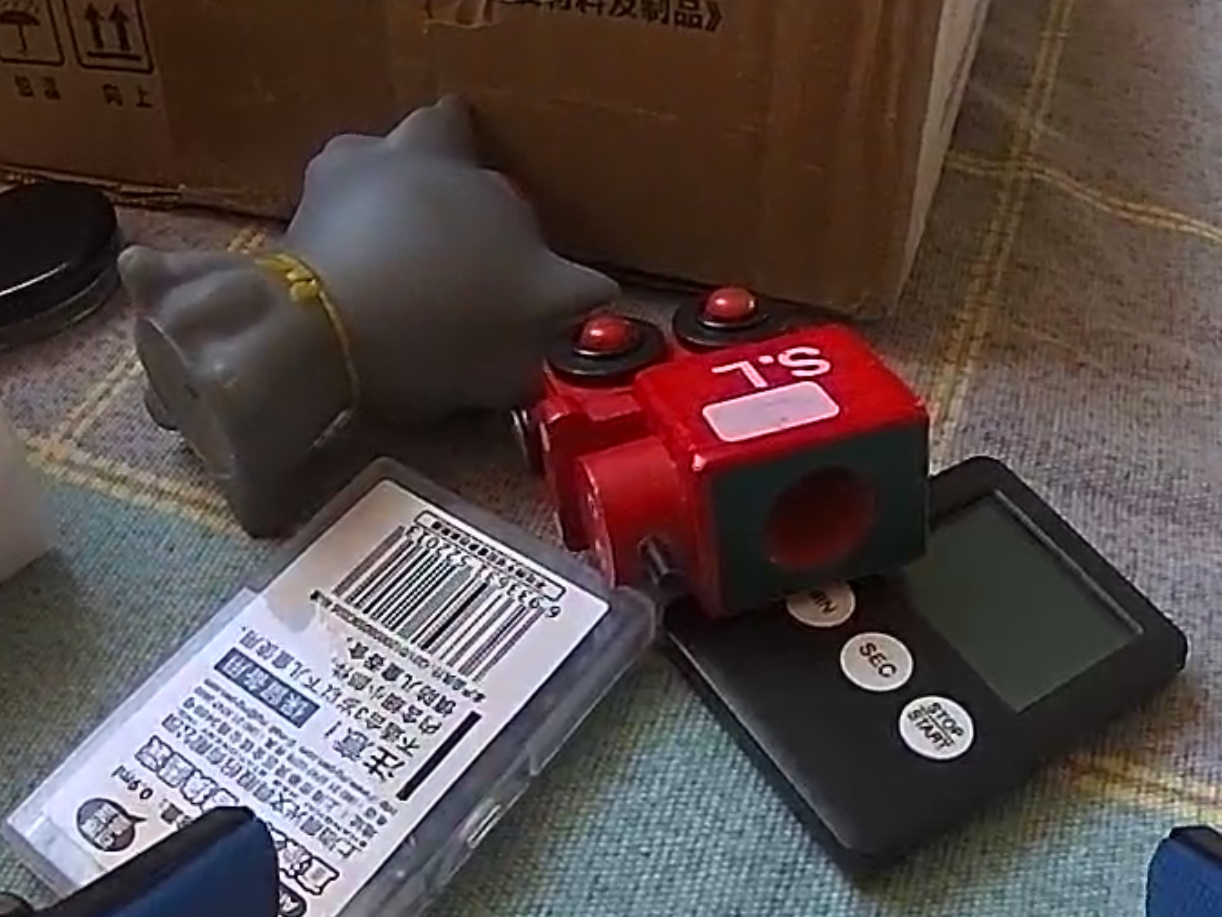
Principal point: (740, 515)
[request] Relative to the camera, where is the barcode label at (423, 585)? Axes are x right, y down, z forward; units are m.
[reply] -0.044, 0.011, 0.201
[request] Give the 3D coordinates of the black timer relative to the camera origin, in m, with the axis convention x right, y down, z forward.
[reply] 0.030, 0.026, 0.195
[request] Estimate the offset from the camera to the red toy train in m, expressed along x right, y down, z forward.
[reply] 0.003, -0.007, 0.186
